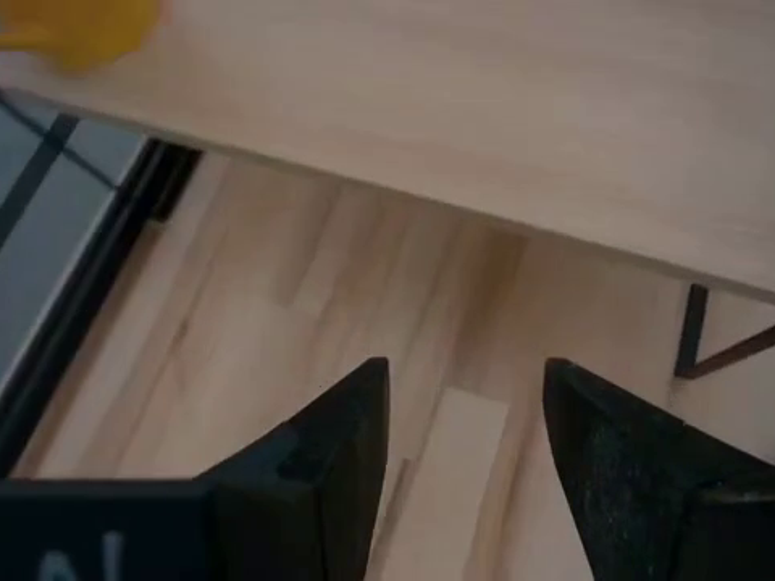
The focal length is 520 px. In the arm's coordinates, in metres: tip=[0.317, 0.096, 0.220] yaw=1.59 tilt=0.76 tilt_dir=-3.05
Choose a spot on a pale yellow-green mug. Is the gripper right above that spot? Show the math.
Pale yellow-green mug: pixel (78, 31)
Spot straight below the gripper: (475, 475)
Offset right in the picture ~ -0.173 m
Offset up in the picture ~ 0.178 m
Picture right, in the arm's axes = (cos(yaw), sin(yaw)) = (cos(1.59), sin(1.59)) = (-0.019, 1.000)
Picture up, in the arm's axes = (-sin(yaw), cos(yaw)) = (-1.000, -0.019)
Move = offset right * picture right + offset up * picture up = -0.173 * (-0.019, 1.000) + 0.178 * (-1.000, -0.019) = (-0.175, -0.176) m
Goal = tip + move = (0.317, 0.096) + (-0.175, -0.176) = (0.142, -0.080) m
Distance to move = sqrt((-0.175)**2 + (-0.176)**2) = 0.248 m
Lined up (within 0.02 m)? 0.248 >= 0.02, so no
